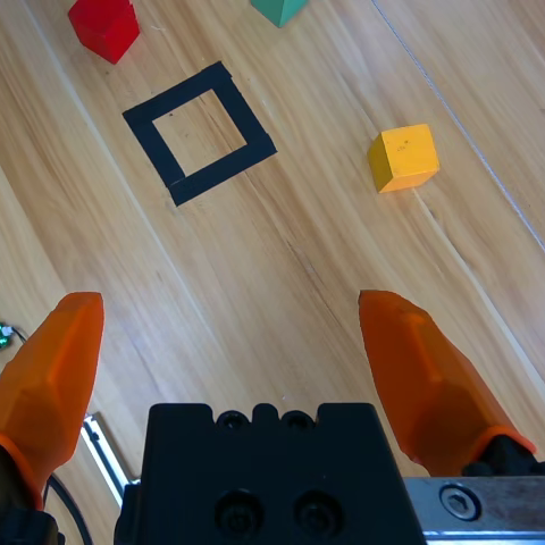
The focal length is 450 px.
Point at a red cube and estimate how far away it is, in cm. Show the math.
Pixel: (105, 25)
Opposite edges: (75, 32), (140, 32)
Size in pixels = 140 - 75 = 65 px
True size ≈ 5.7 cm
Depth = focal length * true size / size in pixels = 450 * 5.7 / 65 = 39.5 cm
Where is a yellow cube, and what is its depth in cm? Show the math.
Pixel: (403, 157)
Opposite edges: (369, 166), (436, 150)
Size in pixels = sqrt((436 - 369)^2 + (166 - 150)^2) = 69 px
True size ≈ 5.4 cm
Depth = focal length * true size / size in pixels = 450 * 5.4 / 69 = 35.2 cm
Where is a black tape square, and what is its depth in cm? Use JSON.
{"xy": [198, 131], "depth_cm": 39.9}
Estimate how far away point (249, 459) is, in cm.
7.1
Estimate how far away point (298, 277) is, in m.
0.38
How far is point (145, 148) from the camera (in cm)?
39.8
